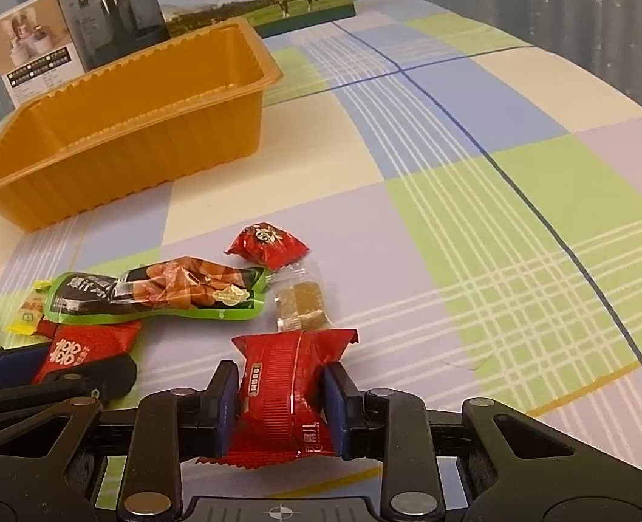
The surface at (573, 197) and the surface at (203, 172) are twenty-six centimetres apart.
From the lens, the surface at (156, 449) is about seven centimetres away.
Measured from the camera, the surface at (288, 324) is twenty centimetres away.
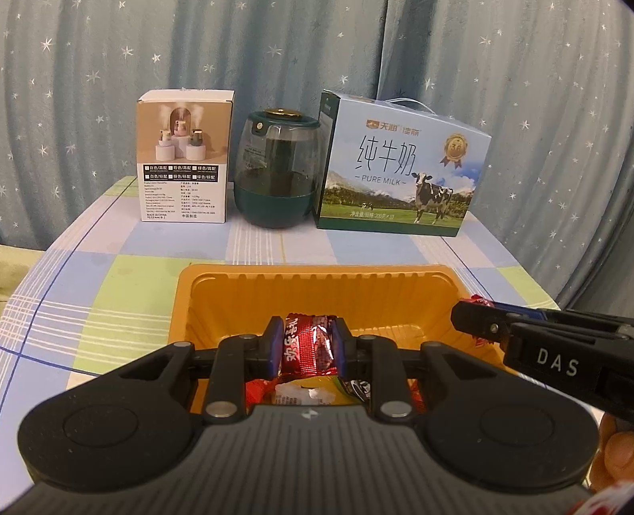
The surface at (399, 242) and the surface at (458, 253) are eleven centimetres apart.
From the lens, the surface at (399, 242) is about forty-eight centimetres away.
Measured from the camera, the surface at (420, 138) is forty centimetres away.
